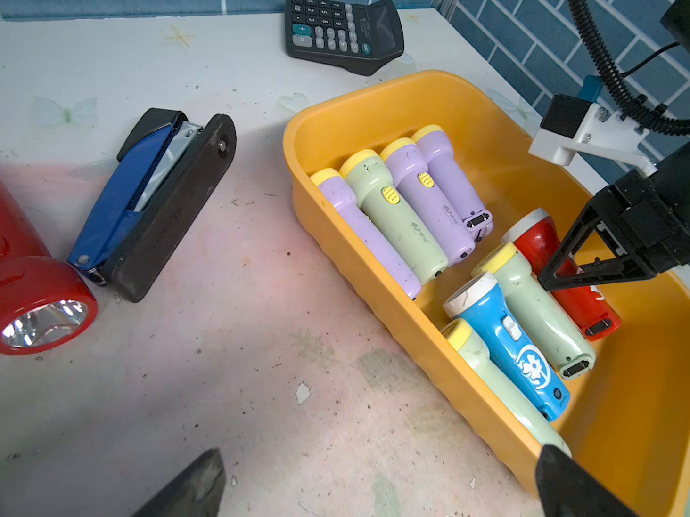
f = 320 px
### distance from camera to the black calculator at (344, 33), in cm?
40.2 cm

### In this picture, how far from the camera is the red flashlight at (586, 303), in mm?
286 mm

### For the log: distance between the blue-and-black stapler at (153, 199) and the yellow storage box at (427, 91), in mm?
263 mm

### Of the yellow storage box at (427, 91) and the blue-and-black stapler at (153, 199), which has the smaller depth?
the blue-and-black stapler

